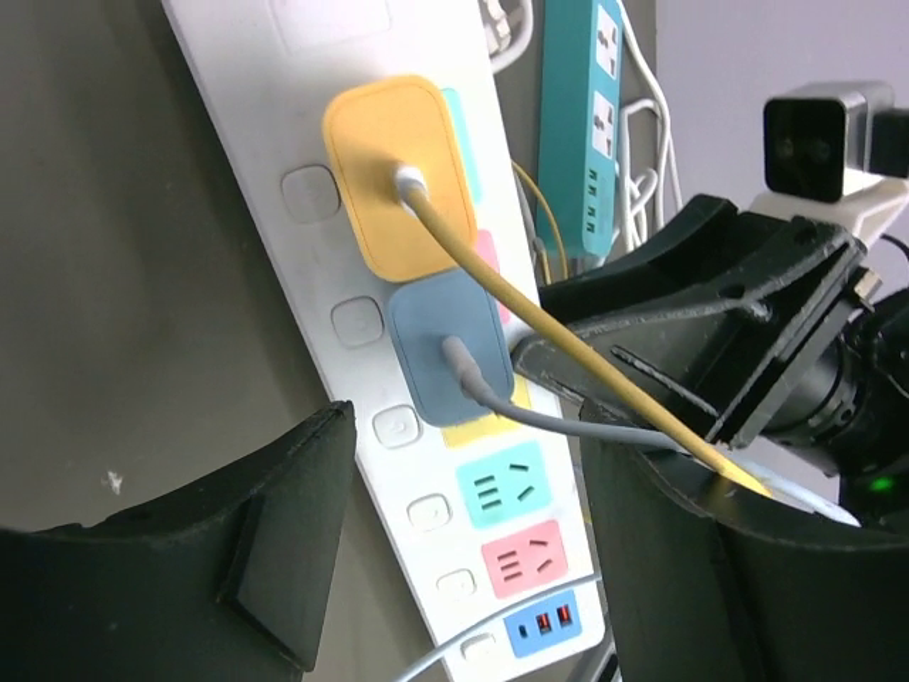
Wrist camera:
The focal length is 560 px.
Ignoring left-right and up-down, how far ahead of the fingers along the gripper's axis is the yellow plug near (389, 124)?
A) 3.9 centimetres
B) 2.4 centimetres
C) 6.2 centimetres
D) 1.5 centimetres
A) 3.9 centimetres
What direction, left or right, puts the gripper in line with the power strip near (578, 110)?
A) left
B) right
B) right
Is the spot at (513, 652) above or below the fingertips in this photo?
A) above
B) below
B) below
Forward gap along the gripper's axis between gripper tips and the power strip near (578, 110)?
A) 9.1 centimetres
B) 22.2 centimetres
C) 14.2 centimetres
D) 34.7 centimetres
B) 22.2 centimetres
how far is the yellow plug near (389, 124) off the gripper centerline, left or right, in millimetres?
Left by 18 millimetres.
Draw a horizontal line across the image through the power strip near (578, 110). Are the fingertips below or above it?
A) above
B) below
B) below
